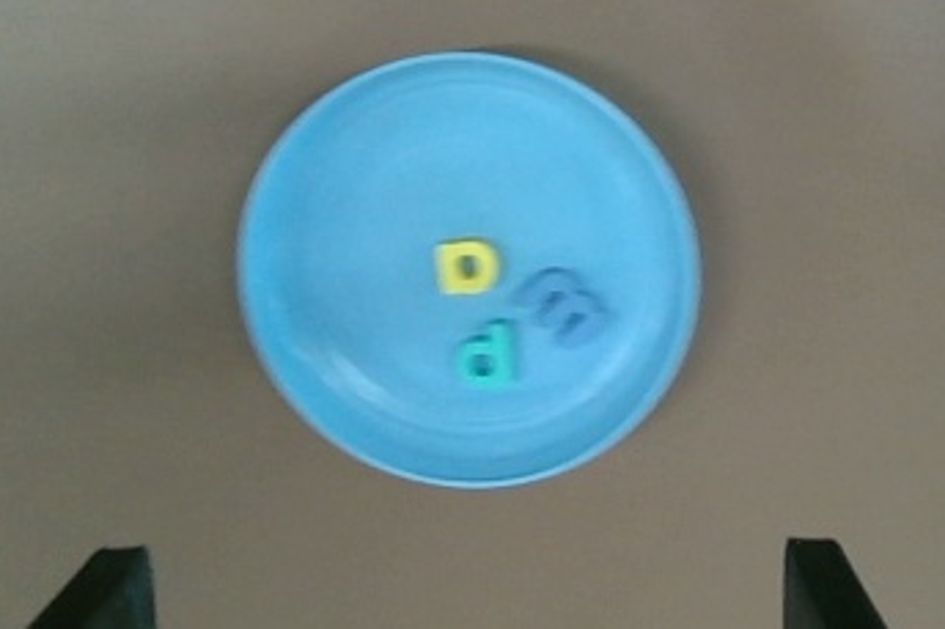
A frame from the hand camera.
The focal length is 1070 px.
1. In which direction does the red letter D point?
The block letter D in the photo is yellow rather than red, and its curved side faces right.
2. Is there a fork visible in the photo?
No, there is no fork visible in the photo.
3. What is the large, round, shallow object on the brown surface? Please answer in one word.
Plate.
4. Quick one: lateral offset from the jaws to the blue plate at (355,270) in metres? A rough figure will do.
left: 0.07
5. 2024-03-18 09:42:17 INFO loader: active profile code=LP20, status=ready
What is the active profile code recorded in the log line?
The active profile code recorded in the log line is LP20.
